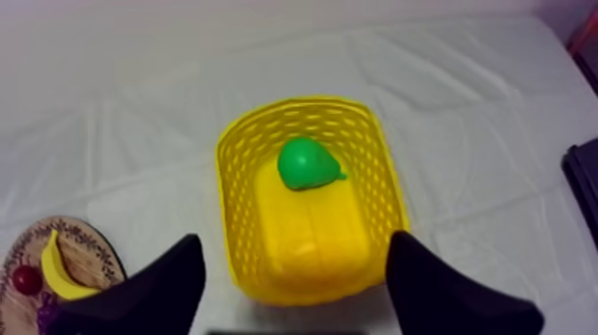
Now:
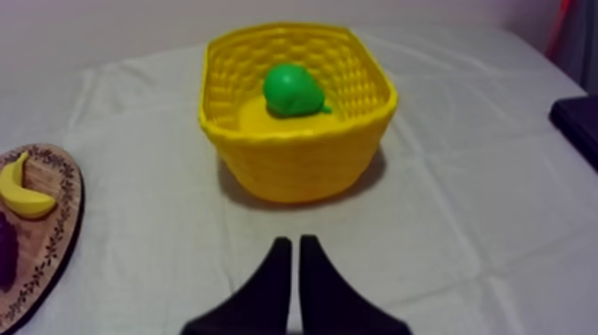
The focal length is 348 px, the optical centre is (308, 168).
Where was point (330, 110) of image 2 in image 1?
[345, 176]
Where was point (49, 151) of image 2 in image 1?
[78, 229]
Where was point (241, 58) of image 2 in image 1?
[252, 135]
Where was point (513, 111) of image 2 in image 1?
[526, 156]
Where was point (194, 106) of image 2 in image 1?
[208, 167]
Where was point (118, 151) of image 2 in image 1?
[146, 228]
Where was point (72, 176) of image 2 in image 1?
[111, 264]
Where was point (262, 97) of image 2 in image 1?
[276, 158]
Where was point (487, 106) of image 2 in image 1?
[502, 152]
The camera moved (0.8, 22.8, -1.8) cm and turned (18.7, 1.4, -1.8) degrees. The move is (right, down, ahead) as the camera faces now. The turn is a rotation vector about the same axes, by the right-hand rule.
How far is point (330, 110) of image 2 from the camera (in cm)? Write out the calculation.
Same point in image 1: (345, 176)
Lens distortion: small
Corrected for the turn = (345, 176) rotated by (-18.7, -1.4, 1.8) degrees = (336, 296)
Shift in y = 296 - 110 = 186 px
Pixels from centre = 296 - 168 = 128 px
Depth = (focal length * move down - pixels from centre * move ahead) / shift = (348 * 22.8 - 128 * (-1.8)) / 186 = (7934.4 - (-230.4)) / 186 = 8164.8 / 186 = 43.9 cm
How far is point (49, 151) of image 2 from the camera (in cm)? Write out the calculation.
Same point in image 1: (78, 229)
Lens distortion: too large to triangulate
Depth by eye: about 38.0 cm
